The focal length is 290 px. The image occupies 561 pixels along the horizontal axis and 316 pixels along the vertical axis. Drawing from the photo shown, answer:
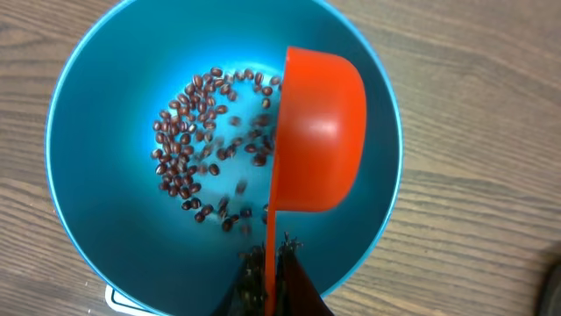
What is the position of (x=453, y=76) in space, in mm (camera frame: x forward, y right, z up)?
(239, 149, 68)

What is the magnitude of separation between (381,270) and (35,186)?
0.294 m

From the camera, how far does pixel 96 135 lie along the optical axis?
15.4 cm

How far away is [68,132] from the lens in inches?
5.45

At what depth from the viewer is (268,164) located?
0.195 m

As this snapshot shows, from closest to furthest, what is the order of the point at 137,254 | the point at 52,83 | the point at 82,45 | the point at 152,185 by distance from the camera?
1. the point at 82,45
2. the point at 137,254
3. the point at 152,185
4. the point at 52,83

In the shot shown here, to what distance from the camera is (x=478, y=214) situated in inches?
9.45

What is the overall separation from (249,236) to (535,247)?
0.246m

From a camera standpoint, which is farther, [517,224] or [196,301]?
[517,224]

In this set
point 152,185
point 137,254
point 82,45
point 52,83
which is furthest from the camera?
point 52,83

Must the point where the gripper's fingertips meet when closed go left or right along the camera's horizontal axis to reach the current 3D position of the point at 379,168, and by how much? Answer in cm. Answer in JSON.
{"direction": "right", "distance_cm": 5.2}

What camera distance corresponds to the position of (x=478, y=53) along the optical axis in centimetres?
24.0

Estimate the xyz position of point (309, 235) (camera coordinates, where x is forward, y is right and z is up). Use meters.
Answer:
(0.173, 0.019, -0.048)

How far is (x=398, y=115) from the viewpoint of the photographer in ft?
0.429

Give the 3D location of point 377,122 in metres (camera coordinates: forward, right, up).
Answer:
(0.143, 0.050, 0.017)

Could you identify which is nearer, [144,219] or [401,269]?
[144,219]

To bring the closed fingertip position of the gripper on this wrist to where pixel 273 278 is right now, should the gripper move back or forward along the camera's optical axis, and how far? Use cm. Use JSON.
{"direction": "back", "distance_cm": 2.4}

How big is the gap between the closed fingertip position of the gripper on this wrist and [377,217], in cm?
6.4

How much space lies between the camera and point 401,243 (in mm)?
238

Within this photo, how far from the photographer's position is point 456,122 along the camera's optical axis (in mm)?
239

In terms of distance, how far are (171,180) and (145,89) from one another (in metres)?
0.059

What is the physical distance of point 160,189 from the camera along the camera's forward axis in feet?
0.611

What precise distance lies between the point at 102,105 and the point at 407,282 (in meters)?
0.258

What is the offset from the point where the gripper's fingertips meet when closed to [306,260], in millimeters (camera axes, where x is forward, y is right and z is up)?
(64, 16, -23)

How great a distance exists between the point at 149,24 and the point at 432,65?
218 mm

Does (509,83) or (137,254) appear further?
(509,83)

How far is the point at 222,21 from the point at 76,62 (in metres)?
0.074
